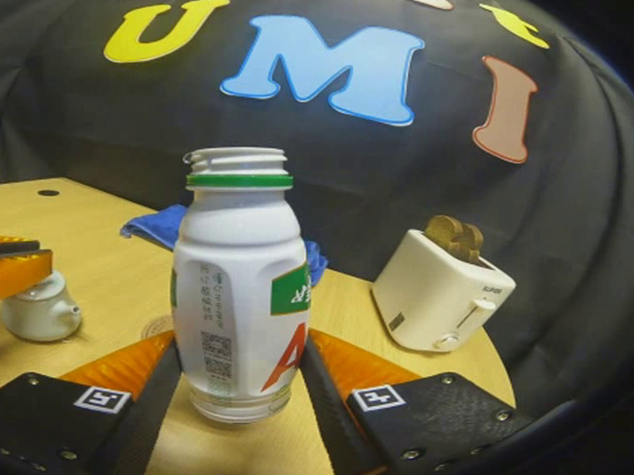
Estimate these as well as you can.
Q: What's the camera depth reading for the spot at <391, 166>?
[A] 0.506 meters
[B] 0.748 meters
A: A
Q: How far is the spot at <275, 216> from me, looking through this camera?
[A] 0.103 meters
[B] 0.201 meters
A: A
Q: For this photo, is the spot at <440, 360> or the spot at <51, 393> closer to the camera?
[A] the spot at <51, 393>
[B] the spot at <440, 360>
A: A
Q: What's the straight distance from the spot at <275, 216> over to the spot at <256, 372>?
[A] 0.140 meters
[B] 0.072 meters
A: B
